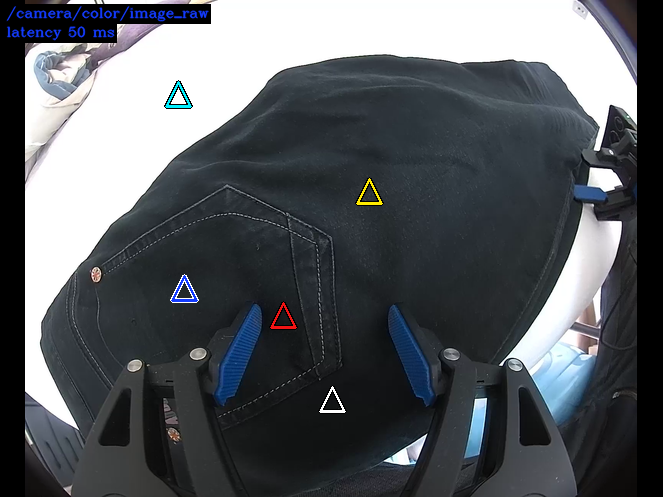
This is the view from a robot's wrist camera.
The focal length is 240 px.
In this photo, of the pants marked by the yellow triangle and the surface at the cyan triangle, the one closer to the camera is the pants marked by the yellow triangle.
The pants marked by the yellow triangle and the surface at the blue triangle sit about 4.6 inches from each other.
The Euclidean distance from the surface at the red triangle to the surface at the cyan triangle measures 9.3 inches.
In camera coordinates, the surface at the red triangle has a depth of 4.4 inches.
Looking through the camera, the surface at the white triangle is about 4.1 inches away.
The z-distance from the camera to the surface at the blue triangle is 4.4 inches.
